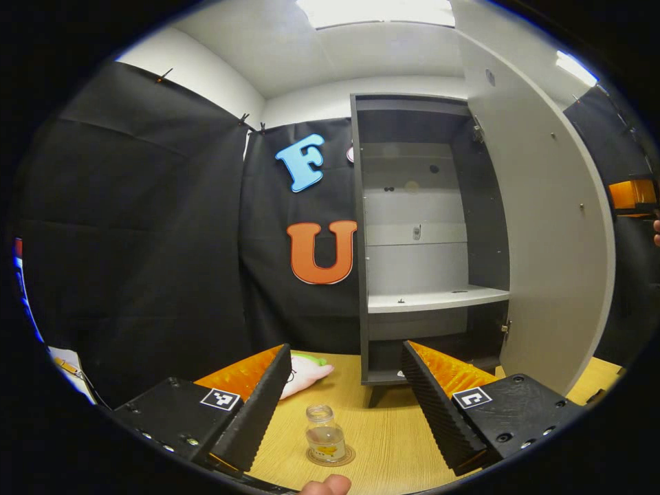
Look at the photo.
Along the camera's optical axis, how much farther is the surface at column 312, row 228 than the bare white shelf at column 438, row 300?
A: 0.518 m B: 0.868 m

A

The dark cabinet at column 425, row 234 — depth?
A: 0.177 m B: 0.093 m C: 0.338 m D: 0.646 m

D

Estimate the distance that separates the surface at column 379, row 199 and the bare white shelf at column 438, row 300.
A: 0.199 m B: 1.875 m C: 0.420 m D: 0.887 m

C

